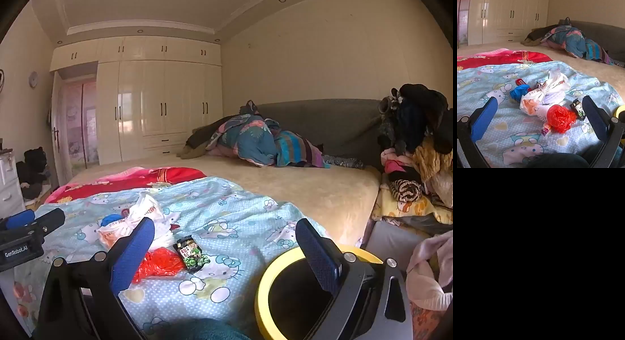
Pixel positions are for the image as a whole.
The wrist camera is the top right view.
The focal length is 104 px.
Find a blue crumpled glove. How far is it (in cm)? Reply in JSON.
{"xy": [519, 91], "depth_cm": 32.9}
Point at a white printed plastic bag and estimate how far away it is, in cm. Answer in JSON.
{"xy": [547, 92], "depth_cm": 30.9}
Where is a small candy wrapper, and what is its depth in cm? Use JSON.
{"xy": [546, 129], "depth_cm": 21.6}
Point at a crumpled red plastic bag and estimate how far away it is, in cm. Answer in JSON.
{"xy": [560, 118], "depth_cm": 21.7}
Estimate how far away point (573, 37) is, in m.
1.177
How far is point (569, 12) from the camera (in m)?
2.365
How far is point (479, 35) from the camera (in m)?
2.274
